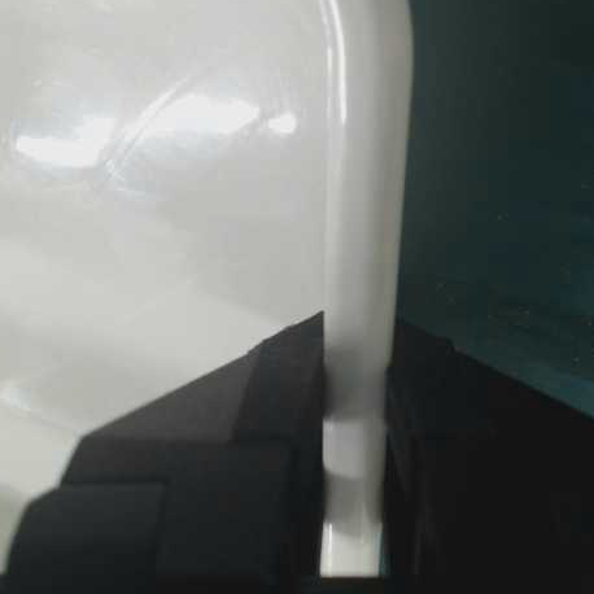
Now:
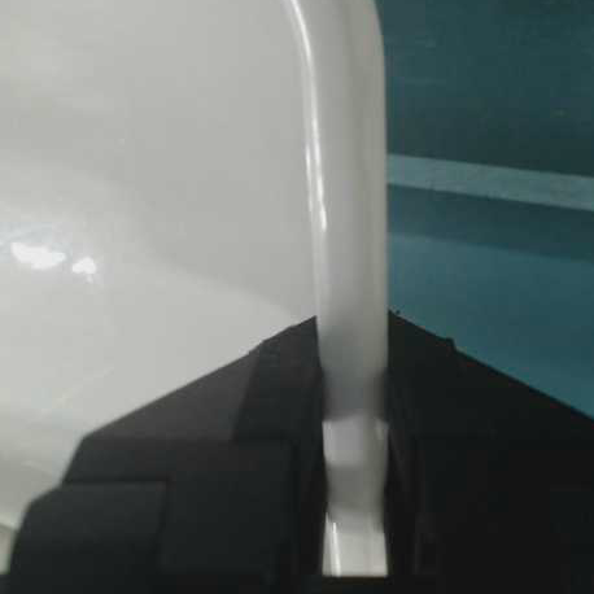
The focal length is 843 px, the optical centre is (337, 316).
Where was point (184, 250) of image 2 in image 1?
out of view
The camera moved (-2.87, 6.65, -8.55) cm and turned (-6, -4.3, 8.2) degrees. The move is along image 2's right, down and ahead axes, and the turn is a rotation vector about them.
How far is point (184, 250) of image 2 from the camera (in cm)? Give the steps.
In image 1: out of view, so can't triangulate
Depth ≈ 18.5 cm
